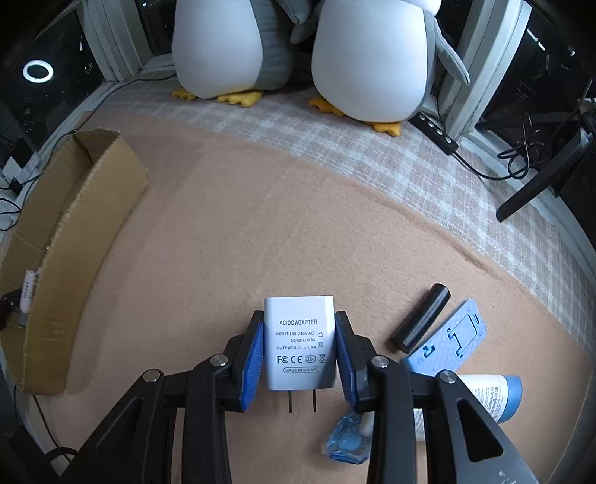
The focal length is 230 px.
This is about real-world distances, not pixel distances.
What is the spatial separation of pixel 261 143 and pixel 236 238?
10.3cm

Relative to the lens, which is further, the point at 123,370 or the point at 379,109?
the point at 379,109

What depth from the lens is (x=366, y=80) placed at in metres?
0.151

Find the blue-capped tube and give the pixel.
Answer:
(488, 394)

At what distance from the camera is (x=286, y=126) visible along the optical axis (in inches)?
8.23

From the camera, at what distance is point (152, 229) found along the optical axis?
167mm

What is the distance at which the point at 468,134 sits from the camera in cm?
20.6

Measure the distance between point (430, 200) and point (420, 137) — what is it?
0.096 metres

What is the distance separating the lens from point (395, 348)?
13.7cm

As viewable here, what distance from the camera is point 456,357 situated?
12.6cm

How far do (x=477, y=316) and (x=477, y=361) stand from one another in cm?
3.8

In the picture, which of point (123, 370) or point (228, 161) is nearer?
point (123, 370)

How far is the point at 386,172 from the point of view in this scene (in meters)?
0.188

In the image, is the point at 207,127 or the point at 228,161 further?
the point at 207,127

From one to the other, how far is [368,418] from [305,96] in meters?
0.317

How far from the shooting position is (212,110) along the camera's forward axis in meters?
0.225

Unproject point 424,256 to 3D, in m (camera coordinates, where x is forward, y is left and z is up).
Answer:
(0.159, -0.097, 0.002)

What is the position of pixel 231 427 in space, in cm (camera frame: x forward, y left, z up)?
(11.8, 4.5, -11.3)
